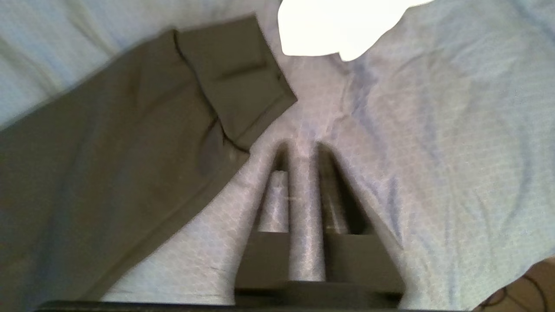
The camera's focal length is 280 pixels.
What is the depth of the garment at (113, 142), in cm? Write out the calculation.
Physical size ~ 15.5 cm
Edge pixels: (78, 86), (172, 234)
Apparent size = sqrt((172 - 78)**2 + (234 - 86)**2) = 175 px
Distance = focal length * physical size / apparent size = 280 * 15.5 / 175 = 24.8 cm
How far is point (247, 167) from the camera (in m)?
0.24
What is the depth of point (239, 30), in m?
0.25
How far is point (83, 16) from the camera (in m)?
0.26
